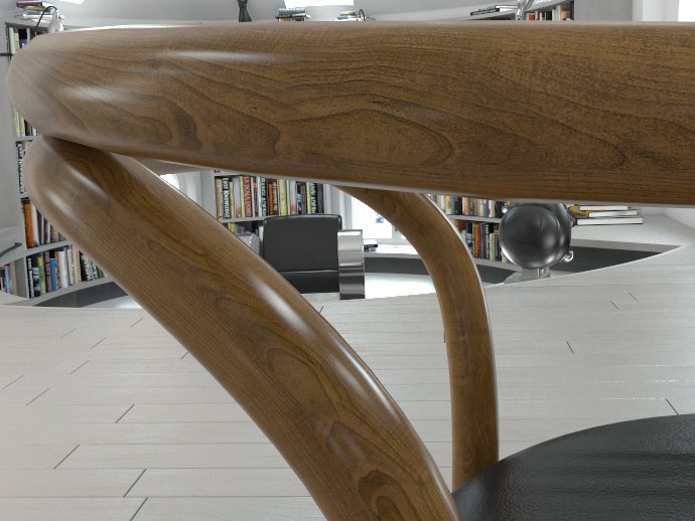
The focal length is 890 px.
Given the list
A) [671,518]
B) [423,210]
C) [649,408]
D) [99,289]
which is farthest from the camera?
[99,289]

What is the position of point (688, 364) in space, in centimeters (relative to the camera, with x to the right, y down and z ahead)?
(89, 27, 233)

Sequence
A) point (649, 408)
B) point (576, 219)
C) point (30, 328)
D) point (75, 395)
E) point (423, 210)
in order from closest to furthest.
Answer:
1. point (423, 210)
2. point (649, 408)
3. point (75, 395)
4. point (30, 328)
5. point (576, 219)

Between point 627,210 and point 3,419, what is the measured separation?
12.3ft

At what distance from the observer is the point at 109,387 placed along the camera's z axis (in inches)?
92.7

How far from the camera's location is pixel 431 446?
1.86m

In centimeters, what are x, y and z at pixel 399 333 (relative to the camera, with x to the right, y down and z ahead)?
(16, 23, 278)

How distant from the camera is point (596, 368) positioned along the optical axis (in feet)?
7.65

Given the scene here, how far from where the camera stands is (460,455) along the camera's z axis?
59 cm

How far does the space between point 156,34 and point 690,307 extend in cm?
301

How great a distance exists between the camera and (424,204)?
22.7 inches

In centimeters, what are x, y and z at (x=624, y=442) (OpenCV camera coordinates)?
(17, 11, 55)

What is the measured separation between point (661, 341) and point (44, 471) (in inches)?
66.6

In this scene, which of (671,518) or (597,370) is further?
(597,370)

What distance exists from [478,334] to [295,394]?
1.23 ft

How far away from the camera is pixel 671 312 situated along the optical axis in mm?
2896

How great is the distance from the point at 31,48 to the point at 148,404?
2035mm

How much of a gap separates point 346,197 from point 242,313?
7.81m

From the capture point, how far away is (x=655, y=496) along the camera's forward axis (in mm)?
471

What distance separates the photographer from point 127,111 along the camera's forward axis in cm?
19

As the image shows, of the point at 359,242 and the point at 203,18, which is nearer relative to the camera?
the point at 359,242

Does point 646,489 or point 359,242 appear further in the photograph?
point 359,242

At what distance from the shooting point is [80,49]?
0.69 ft
